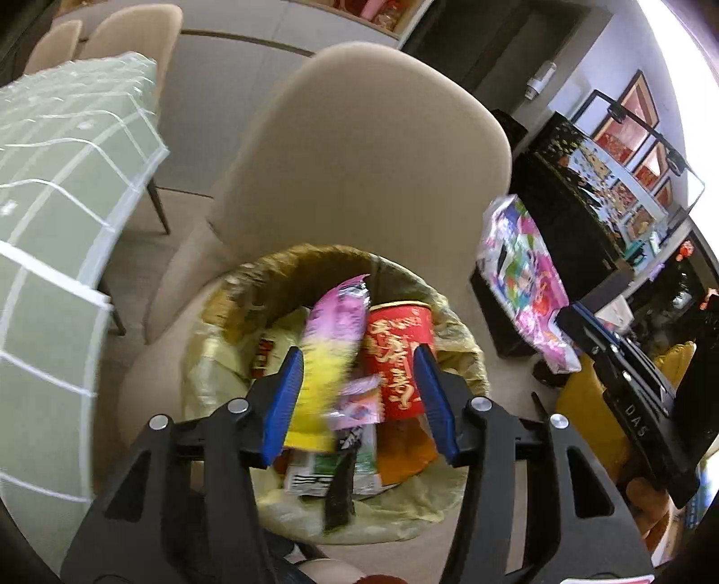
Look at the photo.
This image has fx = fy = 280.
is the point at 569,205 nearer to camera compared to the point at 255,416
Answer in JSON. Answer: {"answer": false}
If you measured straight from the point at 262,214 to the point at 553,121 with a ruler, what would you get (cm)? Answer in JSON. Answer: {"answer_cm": 181.9}
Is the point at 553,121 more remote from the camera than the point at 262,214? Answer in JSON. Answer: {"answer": true}
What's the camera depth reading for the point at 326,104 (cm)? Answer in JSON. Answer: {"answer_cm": 32.0}
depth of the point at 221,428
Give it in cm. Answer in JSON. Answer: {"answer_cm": 6.2}
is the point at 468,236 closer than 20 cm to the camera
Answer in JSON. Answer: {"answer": false}
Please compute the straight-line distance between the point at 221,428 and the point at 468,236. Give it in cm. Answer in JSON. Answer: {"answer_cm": 43.1}
